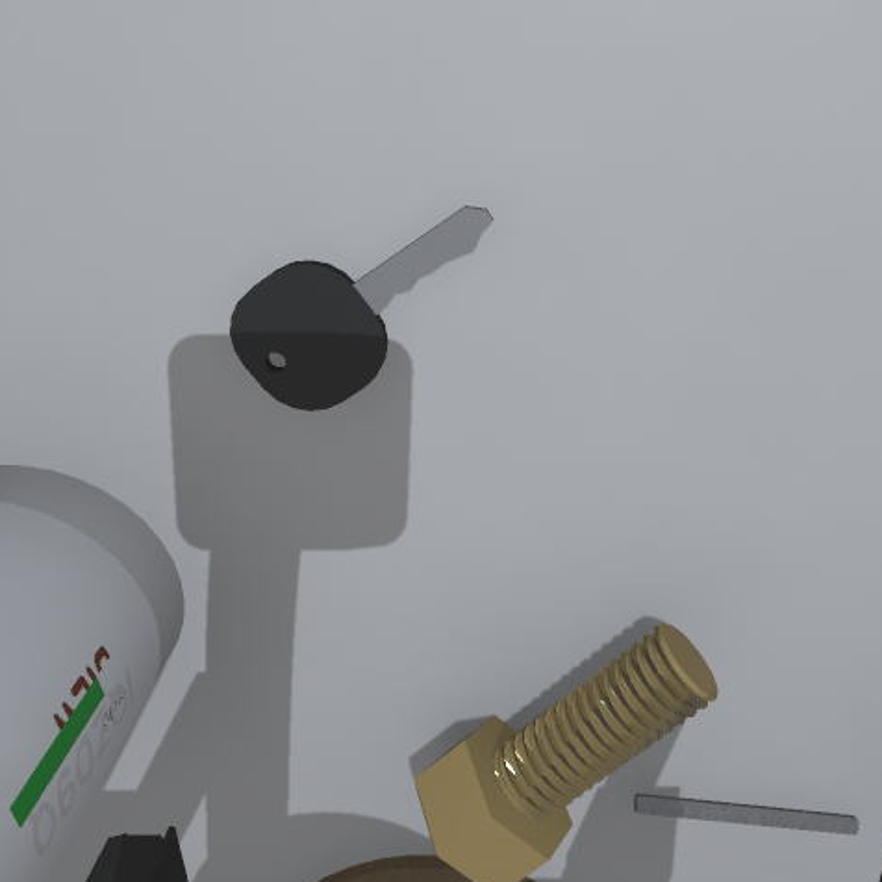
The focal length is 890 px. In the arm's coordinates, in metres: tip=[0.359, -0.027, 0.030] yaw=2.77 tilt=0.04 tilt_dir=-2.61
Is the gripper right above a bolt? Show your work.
Bolt: pixel (554, 760)
Where the gripper would land: (529, 519)
Offset right in the picture ≈ 0.005 m
Offset up in the picture ≈ -0.046 m
Picture right, in the arm's axes = (cos(yaw), sin(yaw)) = (cos(2.77), sin(2.77)) = (-0.932, 0.363)
Picture up, in the arm's axes = (-sin(yaw), cos(yaw)) = (-0.363, -0.932)
Move = offset right · picture right + offset up · picture up = 0.005 · (-0.932, 0.363) + (-0.046) · (-0.363, -0.932) = (0.012, 0.045) m
New position = tip + move = (0.359, -0.027) + (0.012, 0.045) = (0.371, 0.018) m
Distance to move = √(0.012² + 0.045²) = 0.047 m
Lined up (within 0.02 m)? 0.047 ≥ 0.02, so no
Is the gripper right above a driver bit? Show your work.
Driver bit: pixel (745, 814)
Where the gripper would land: (529, 519)
Offset right in the picture ≈ 0.056 m
Offset up in the picture ≈ -0.083 m
Picture right, in the arm's axes = (cos(yaw), sin(yaw)) = (cos(2.77), sin(2.77)) = (-0.932, 0.363)
Picture up, in the arm's axes = (-sin(yaw), cos(yaw)) = (-0.363, -0.932)
Move = offset right · picture right + offset up · picture up = 0.056 · (-0.932, 0.363) + (-0.083) · (-0.363, -0.932) = (-0.022, 0.098) m
New position = tip + move = (0.359, -0.027) + (-0.022, 0.098) = (0.337, 0.071) m
Distance to move = √((-0.022)² + 0.098²) = 0.100 m
Lined up (within 0.02 m)? 0.100 ≥ 0.02, so no
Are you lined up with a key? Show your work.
Key: pixel (336, 317)
Where the gripper would land: (529, 519)
Offset right in the picture ≈ -0.037 m
Offset up in the picture ≈ 0.047 m
Picture right, in the arm's axes = (cos(yaw), sin(yaw)) = (cos(2.77), sin(2.77)) = (-0.932, 0.363)
Picture up, in the arm's axes = (-sin(yaw), cos(yaw)) = (-0.363, -0.932)
Move = offset right · picture right + offset up · picture up = -0.037 · (-0.932, 0.363) + 0.047 · (-0.363, -0.932) = (0.017, -0.057) m
New position = tip + move = (0.359, -0.027) + (0.017, -0.057) = (0.376, -0.084) m
Distance to move = √(0.017² + (-0.057)²) = 0.059 m
Lined up (within 0.02 m)? 0.059 ≥ 0.02, so no
